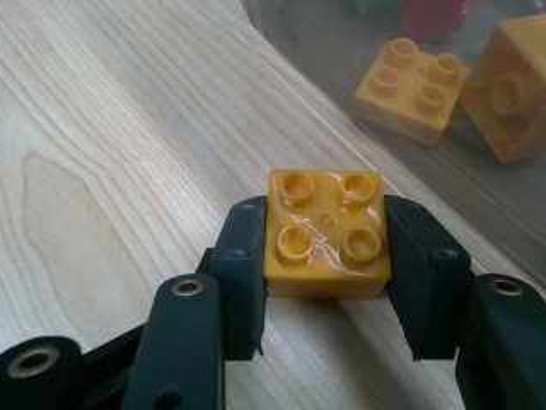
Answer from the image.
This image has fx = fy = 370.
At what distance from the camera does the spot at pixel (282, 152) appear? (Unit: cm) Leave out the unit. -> 13.1
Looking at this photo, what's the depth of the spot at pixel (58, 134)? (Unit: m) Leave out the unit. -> 0.138
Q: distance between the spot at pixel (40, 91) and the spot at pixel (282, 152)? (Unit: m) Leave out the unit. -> 0.098
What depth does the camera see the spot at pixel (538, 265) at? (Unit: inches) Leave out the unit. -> 4.3
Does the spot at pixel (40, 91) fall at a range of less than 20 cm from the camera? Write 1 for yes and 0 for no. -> 1
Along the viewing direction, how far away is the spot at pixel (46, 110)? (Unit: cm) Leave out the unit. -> 14.3
